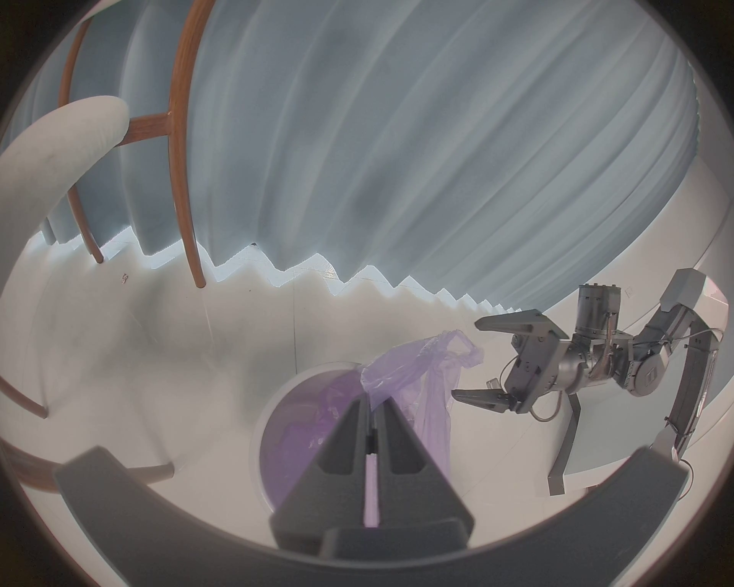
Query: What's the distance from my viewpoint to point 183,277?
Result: 42 cm.
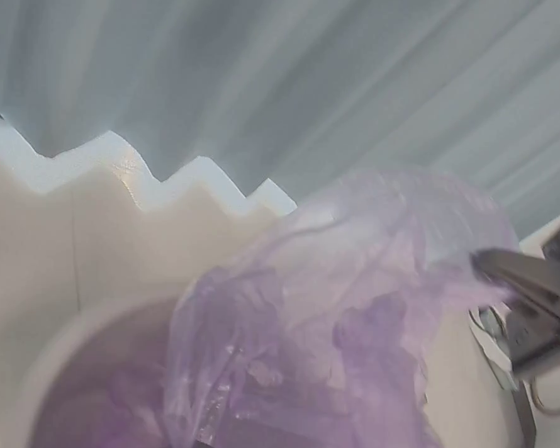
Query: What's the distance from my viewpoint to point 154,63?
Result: 47 cm.
